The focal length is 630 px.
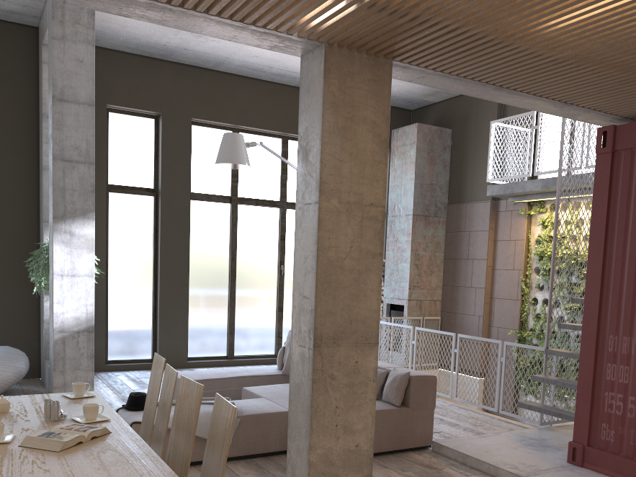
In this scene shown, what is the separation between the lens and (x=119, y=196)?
10.7 m

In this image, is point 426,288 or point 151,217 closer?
point 151,217

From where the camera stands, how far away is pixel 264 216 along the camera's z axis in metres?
12.0

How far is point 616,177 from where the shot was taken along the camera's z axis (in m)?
5.64

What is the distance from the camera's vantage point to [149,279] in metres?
10.9

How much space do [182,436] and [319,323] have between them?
1178 mm

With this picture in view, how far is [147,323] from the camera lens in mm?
10842

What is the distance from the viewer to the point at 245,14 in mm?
3819

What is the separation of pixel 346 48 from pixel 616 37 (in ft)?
5.32

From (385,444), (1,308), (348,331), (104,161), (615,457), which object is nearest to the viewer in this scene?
(348,331)

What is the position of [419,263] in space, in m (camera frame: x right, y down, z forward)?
(1.90, 0.47, 11.82)

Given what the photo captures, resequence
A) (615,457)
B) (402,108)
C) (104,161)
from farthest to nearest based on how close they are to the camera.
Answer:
(402,108) → (104,161) → (615,457)

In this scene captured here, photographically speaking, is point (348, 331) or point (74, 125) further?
point (74, 125)

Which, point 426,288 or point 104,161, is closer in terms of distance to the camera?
point 104,161

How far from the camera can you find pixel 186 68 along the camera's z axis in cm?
1112

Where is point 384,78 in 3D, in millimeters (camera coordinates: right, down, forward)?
(452, -1060, 4435)

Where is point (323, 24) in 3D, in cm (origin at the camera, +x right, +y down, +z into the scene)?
(4, -125, 398)

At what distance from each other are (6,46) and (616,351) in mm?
8929

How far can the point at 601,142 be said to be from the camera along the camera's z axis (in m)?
5.76

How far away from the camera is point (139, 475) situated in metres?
2.75

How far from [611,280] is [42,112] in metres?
7.73

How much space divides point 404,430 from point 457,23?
394 centimetres

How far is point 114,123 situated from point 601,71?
8152mm
